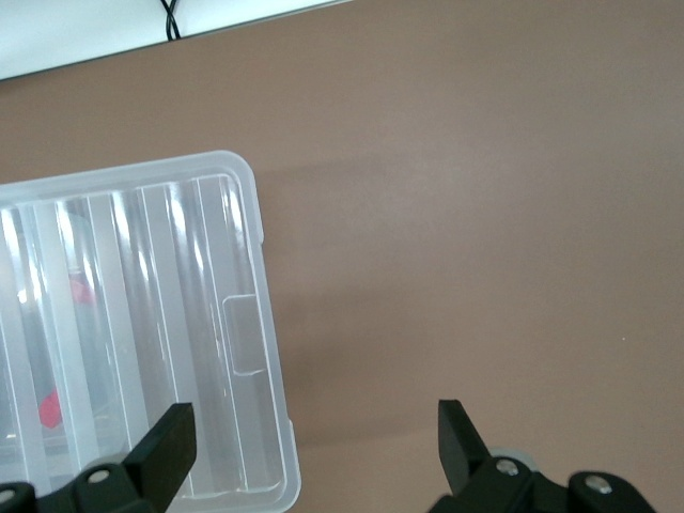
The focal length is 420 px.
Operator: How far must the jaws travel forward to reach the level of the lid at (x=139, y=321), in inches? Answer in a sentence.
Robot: Counting only the direction the gripper points, the lid at (x=139, y=321) is ahead of the jaw tips by 13.9 in.
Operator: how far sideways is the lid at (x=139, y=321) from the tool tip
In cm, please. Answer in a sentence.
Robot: Measured left/right from the fingertips, the lid at (x=139, y=321) sits 24.5 cm left.
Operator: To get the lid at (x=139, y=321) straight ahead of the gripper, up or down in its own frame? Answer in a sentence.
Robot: To aim directly at the lid at (x=139, y=321), the end effector must shift, in its own frame, down.
